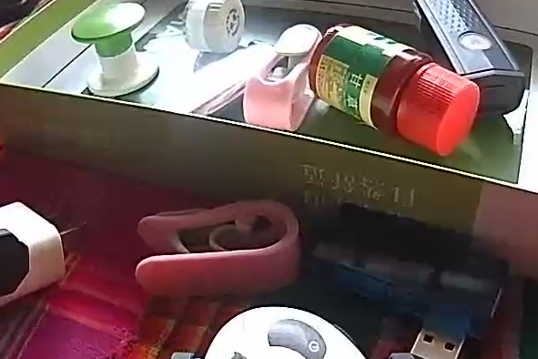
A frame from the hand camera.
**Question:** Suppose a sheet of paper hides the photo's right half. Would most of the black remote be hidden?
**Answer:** yes

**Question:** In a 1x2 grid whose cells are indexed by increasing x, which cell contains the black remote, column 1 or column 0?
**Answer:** column 1

